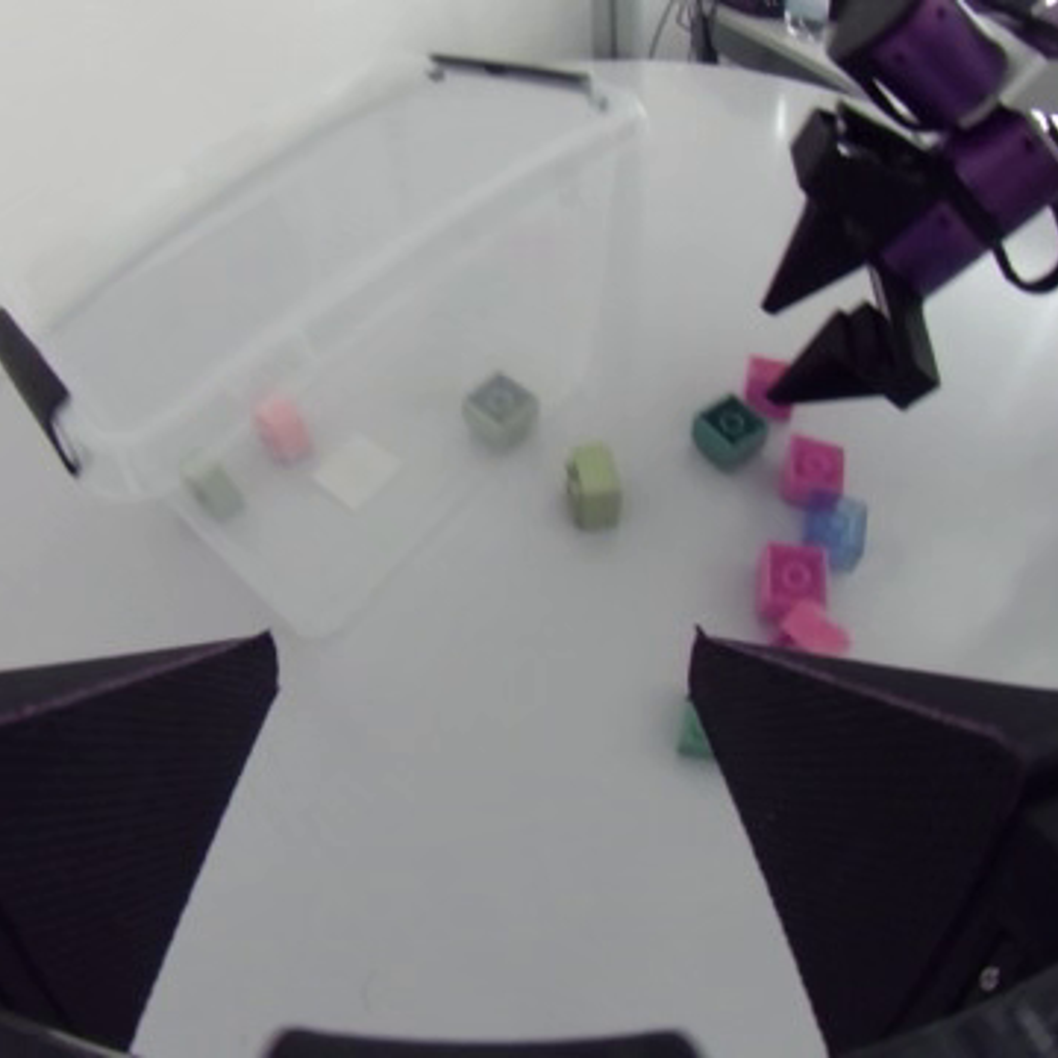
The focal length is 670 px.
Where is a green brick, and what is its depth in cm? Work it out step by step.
Pixel: (589, 465)
Endpoints: (595, 445), (595, 527)
Apparent size = 527 - 445 = 82 px
Real size ≈ 4.1 cm
Distance from the camera = focal length * real size / apparent size = 670 * 4.1 / 82 = 33.5 cm
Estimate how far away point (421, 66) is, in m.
0.336
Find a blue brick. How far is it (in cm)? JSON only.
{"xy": [839, 524], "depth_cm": 30.0}
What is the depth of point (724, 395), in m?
0.388
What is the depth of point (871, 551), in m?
0.311
